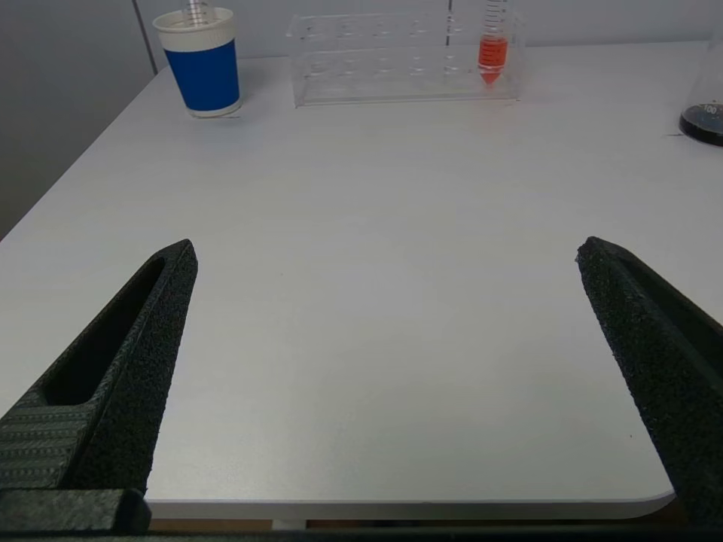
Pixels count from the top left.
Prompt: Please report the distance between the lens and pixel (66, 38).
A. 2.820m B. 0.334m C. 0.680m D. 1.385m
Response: C. 0.680m

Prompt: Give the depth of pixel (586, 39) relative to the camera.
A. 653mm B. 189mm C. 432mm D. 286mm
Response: A. 653mm

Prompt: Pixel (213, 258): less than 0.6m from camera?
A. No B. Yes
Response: B. Yes

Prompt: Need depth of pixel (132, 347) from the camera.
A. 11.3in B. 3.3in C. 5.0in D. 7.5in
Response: B. 3.3in

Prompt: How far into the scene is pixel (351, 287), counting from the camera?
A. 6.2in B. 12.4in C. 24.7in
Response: B. 12.4in

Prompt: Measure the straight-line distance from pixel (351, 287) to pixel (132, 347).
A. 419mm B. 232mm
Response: B. 232mm

